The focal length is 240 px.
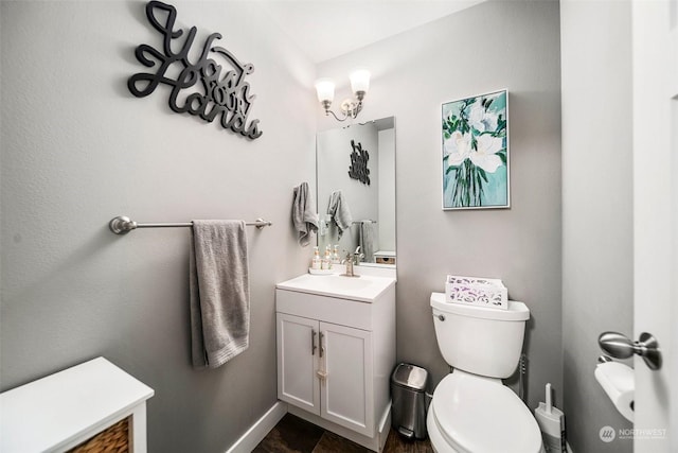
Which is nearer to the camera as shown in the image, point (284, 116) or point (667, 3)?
point (667, 3)

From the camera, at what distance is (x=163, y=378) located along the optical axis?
0.98 m

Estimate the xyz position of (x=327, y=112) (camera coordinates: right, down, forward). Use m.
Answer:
(-0.09, -0.89, 1.89)

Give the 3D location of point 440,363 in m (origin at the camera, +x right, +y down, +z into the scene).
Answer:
(0.65, 0.87, 1.55)

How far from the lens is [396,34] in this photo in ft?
5.45

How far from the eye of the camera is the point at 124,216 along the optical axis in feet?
2.86

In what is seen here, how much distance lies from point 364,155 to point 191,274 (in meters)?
1.35

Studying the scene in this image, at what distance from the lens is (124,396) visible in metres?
0.63

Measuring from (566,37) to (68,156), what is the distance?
2111mm

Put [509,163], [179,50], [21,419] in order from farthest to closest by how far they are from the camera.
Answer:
[509,163] → [179,50] → [21,419]

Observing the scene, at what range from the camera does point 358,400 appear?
1.30 metres

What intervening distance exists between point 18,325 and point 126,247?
0.31 m

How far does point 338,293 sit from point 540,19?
5.98 feet

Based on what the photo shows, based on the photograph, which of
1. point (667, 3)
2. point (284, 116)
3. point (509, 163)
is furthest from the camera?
point (284, 116)

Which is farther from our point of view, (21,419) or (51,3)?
(51,3)

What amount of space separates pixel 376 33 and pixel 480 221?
1433 mm

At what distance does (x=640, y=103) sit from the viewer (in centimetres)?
50

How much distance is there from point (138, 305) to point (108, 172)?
0.49 meters

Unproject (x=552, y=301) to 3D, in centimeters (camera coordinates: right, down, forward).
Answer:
(114, 40, 129)

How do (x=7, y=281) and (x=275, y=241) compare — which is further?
(x=275, y=241)

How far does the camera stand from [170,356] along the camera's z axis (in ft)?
3.28

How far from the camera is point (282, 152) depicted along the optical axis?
1604mm

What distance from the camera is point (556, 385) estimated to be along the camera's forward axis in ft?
4.28
